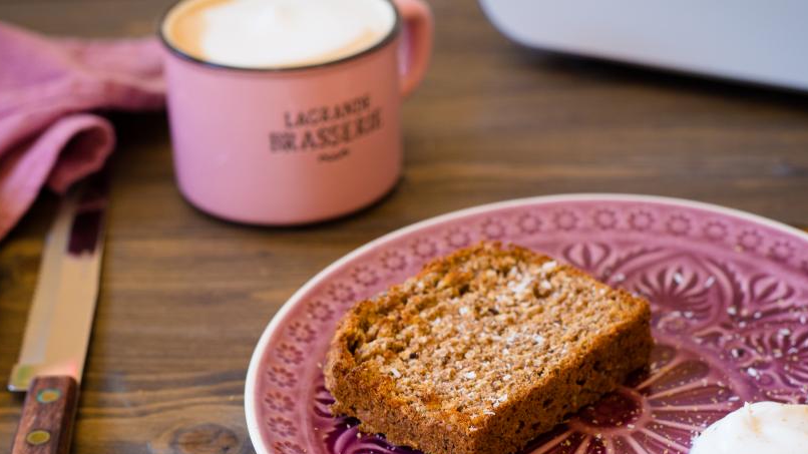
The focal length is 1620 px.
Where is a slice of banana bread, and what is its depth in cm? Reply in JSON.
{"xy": [483, 353], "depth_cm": 47.9}
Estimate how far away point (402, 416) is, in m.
0.46
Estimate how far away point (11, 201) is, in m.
0.62
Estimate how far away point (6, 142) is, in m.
0.63
